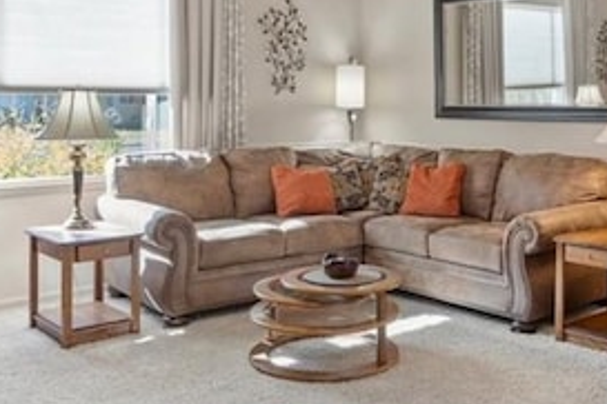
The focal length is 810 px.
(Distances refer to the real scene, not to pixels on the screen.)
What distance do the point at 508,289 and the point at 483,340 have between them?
354 millimetres

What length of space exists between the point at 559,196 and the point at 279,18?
261 cm

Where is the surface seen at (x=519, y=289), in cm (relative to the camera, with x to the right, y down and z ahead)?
(117, 47, 435)

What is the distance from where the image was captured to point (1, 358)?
166 inches

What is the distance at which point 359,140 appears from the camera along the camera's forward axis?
22.3ft

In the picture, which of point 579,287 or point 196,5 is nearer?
point 579,287

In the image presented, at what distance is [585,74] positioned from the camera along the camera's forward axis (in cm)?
507

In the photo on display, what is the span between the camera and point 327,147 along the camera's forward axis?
6404mm

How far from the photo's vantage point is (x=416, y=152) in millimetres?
5824

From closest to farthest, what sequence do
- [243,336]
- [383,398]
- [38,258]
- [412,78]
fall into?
[383,398], [243,336], [38,258], [412,78]

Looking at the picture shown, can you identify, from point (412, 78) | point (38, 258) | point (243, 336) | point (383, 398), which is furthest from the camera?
point (412, 78)

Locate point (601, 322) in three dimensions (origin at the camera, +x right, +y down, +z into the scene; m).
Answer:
(1.62, 0.65, 4.36)

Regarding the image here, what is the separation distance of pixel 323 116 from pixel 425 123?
0.86 meters

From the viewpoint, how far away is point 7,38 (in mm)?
5074

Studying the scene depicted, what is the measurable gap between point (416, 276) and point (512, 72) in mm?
1670

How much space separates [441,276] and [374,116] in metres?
2.22

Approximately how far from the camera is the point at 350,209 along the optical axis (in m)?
5.63

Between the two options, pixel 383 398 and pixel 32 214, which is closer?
pixel 383 398

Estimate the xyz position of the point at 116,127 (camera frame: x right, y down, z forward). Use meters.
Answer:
(-1.26, -0.52, 5.63)

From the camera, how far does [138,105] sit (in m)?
5.71

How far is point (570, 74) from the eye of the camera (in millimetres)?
5168

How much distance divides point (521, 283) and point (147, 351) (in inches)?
77.0

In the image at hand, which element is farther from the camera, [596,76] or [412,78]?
[412,78]
